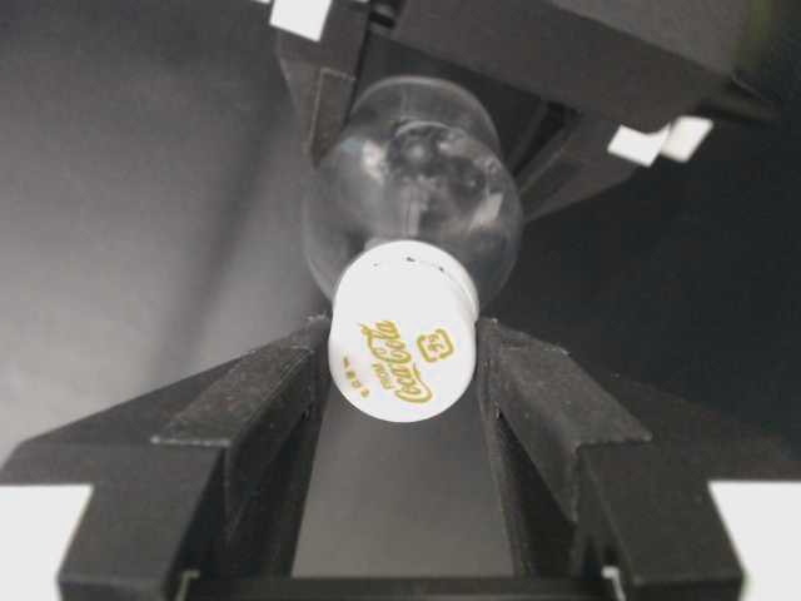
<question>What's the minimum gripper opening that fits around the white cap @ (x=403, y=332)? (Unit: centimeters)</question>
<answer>Approx. 2.7 cm.</answer>
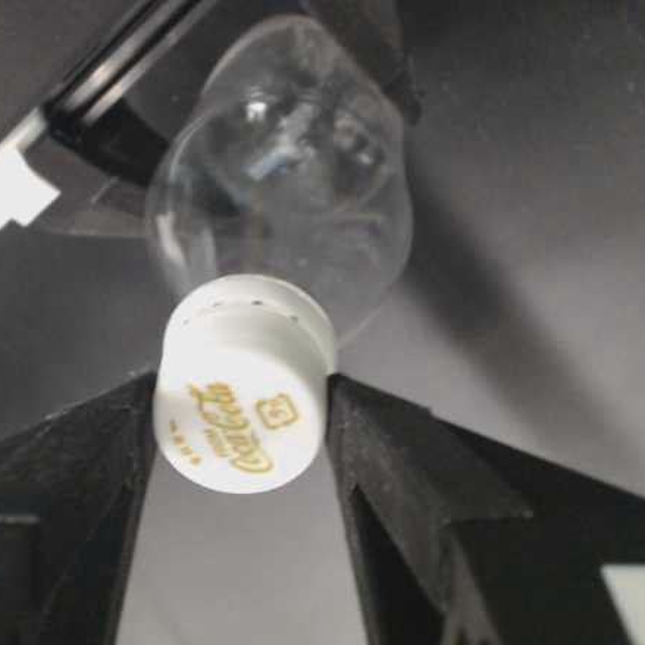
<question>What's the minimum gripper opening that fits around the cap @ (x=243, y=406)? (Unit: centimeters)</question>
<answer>Approx. 2.7 cm.</answer>
